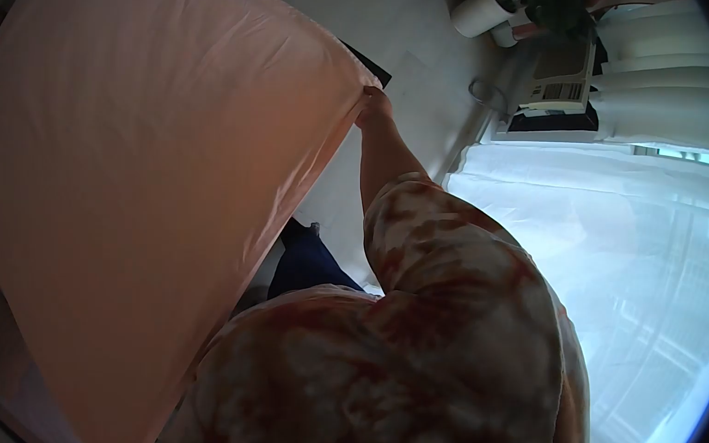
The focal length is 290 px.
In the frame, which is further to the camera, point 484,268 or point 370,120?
point 370,120

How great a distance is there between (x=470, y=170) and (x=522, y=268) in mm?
1090

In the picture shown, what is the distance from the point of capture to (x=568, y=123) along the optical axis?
0.87 m

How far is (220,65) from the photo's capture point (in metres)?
0.52

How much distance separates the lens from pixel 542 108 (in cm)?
94.7

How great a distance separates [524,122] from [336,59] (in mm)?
1000

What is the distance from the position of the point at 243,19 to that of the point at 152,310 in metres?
0.66

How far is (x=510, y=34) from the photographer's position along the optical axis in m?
1.10

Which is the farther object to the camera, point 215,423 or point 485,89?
point 485,89

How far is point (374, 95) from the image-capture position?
541 mm

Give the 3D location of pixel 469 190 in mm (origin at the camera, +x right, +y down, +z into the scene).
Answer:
(462, -119, 1067)

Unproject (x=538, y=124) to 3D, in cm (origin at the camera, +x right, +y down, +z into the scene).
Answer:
(83.2, -41.1, 101.4)

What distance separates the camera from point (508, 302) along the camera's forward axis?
0.14 metres

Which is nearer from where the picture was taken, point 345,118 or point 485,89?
point 345,118

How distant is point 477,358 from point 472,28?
155.4 centimetres

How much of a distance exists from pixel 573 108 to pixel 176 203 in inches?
53.34

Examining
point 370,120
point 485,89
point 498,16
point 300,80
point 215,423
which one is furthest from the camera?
point 485,89

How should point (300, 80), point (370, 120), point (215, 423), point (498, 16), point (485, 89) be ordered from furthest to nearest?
point (485, 89) → point (498, 16) → point (300, 80) → point (370, 120) → point (215, 423)

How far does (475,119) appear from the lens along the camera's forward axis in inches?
51.31

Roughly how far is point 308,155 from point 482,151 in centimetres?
96.0

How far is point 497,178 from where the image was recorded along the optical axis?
0.97m

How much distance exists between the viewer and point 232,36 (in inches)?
20.15

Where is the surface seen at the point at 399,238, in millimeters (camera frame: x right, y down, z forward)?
(42, 16, 262)
